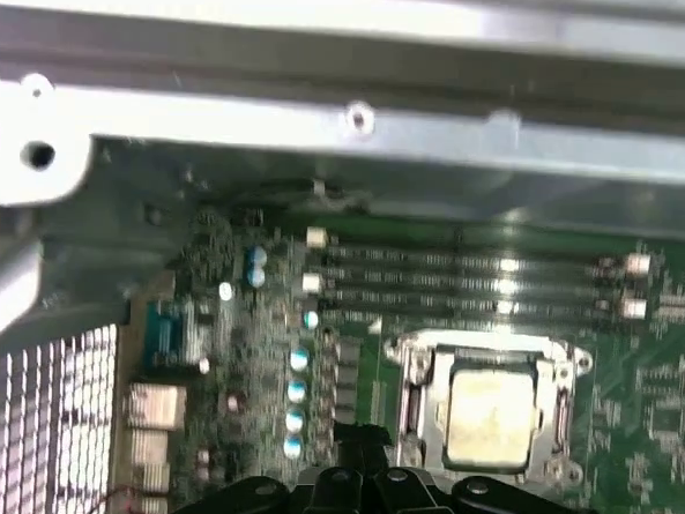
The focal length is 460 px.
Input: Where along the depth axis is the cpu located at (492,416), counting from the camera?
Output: 219mm
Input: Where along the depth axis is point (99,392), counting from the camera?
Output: 171mm
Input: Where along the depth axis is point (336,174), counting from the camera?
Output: 169mm
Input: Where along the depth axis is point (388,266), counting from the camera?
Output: 225mm
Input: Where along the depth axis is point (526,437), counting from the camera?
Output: 219mm
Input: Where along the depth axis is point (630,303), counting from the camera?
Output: 213mm
